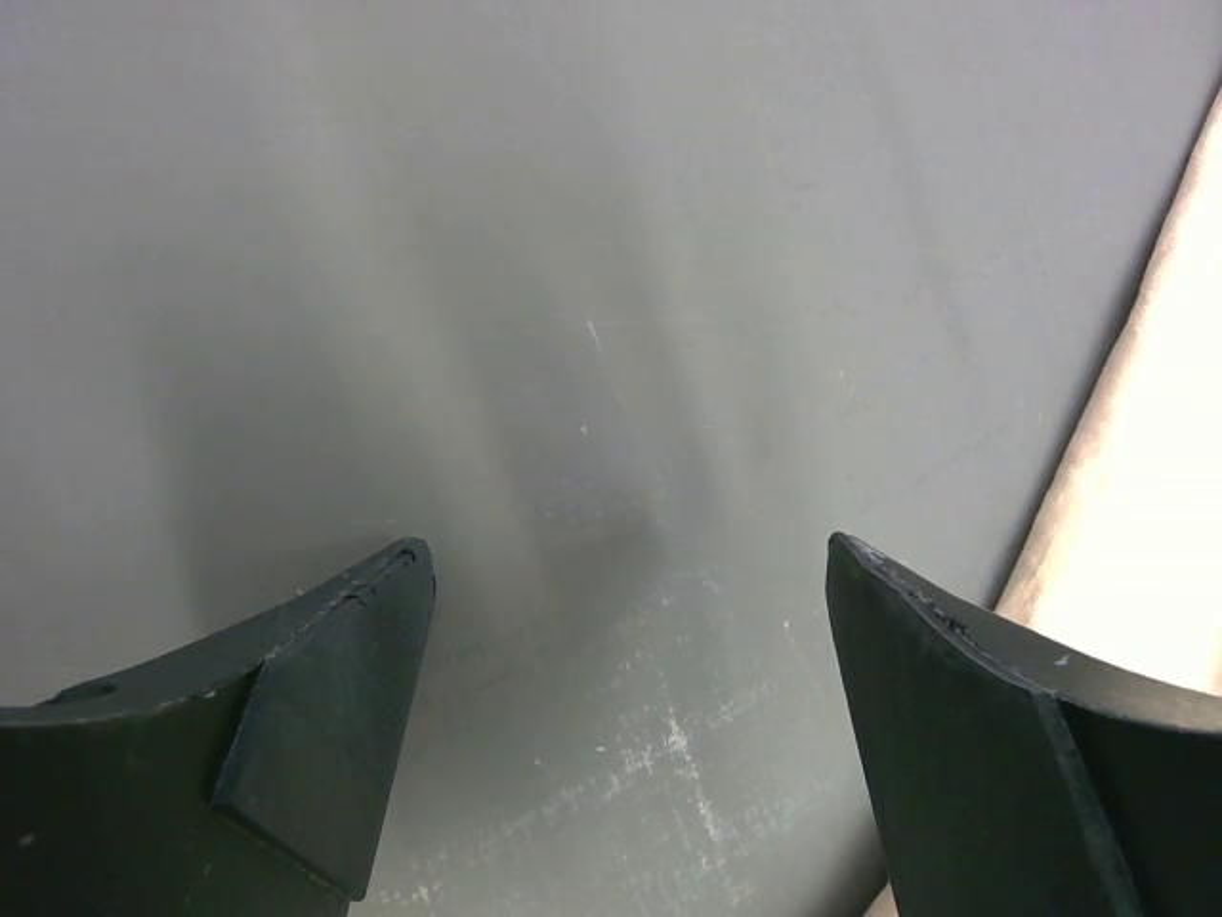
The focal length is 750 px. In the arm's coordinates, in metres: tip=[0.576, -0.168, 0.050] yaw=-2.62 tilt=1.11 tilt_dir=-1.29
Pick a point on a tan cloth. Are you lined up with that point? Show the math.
Tan cloth: pixel (1121, 543)
Going straight down, the gripper lands at: (583, 561)
Gap right in the image ~ 0.178 m
Gap up in the image ~ 0.008 m
Image right, in the arm's axes = (cos(yaw), sin(yaw)) = (cos(-2.62), sin(-2.62)) = (-0.867, -0.498)
Image up, in the arm's axes = (-sin(yaw), cos(yaw)) = (0.498, -0.867)
Move = gap right * image right + gap up * image up = 0.178 * (-0.867, -0.498) + 0.008 * (0.498, -0.867) = (-0.150, -0.096) m
Goal = tip + move = (0.576, -0.168) + (-0.150, -0.096) = (0.426, -0.264) m
Distance to move = sqrt((-0.150)**2 + (-0.096)**2) = 0.178 m
Lined up (within 0.02 m)? 0.178 >= 0.02, so no
